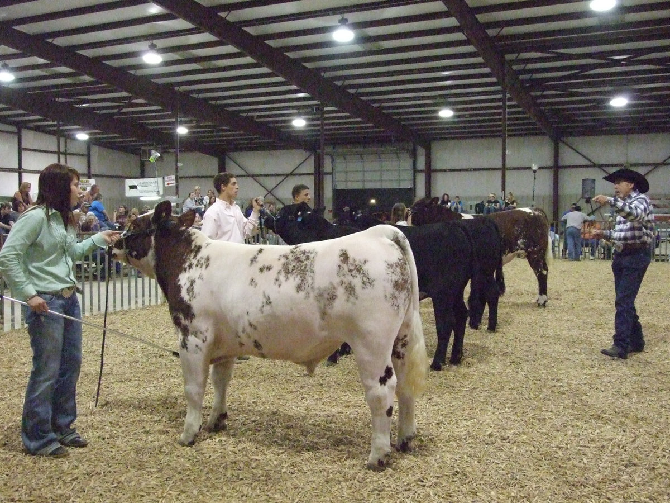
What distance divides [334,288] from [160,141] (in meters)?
23.5

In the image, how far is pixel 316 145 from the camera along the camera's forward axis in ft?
87.5

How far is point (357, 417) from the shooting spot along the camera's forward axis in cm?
410

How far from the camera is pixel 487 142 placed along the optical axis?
2488cm

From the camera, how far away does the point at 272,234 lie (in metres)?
13.4

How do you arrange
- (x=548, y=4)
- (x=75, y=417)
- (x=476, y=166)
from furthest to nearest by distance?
(x=476, y=166)
(x=548, y=4)
(x=75, y=417)

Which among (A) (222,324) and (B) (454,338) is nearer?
(A) (222,324)

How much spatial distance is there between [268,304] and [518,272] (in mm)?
11496

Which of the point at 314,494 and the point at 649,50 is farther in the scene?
the point at 649,50

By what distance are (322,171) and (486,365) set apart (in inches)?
580

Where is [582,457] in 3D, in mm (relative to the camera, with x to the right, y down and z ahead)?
(1494, 1242, 3443)

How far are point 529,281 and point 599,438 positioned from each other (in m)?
8.54

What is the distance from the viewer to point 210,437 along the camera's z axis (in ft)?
12.3

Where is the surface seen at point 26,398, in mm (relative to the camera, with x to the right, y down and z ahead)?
(-1822, 866, 3371)

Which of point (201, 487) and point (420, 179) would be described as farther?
point (420, 179)

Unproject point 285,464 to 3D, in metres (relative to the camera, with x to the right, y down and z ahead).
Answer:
(-0.29, 1.25, 3.35)

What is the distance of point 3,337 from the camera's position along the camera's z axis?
688cm

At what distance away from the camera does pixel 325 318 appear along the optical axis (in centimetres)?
323

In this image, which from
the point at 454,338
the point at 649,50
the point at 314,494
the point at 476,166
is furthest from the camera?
the point at 476,166

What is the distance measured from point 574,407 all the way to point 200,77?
15.2 meters

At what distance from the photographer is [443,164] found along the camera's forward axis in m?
25.6

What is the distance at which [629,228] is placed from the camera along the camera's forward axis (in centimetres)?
548

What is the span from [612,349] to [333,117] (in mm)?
17481
